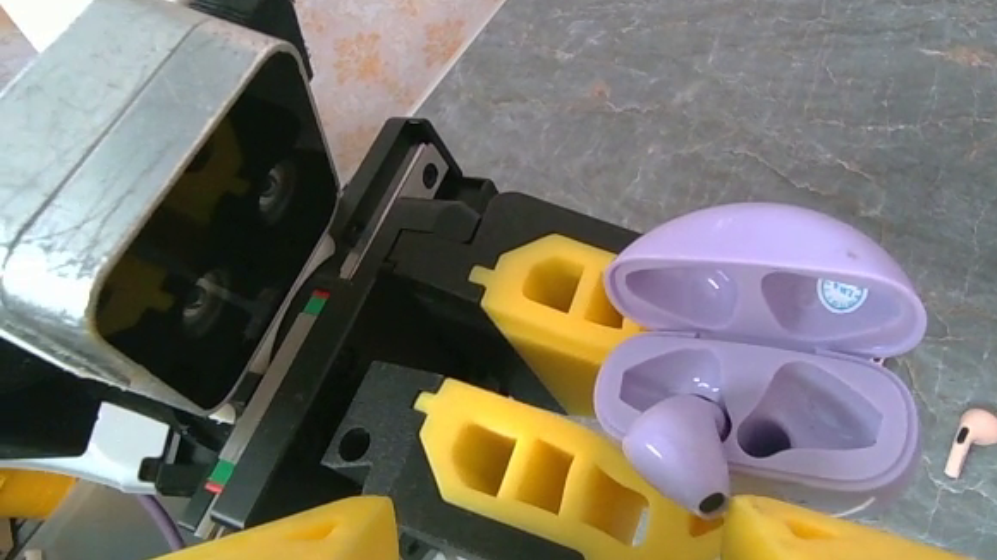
Measured along the approach axis, the fingertips are short of the pinkish-white earbud by 16cm.
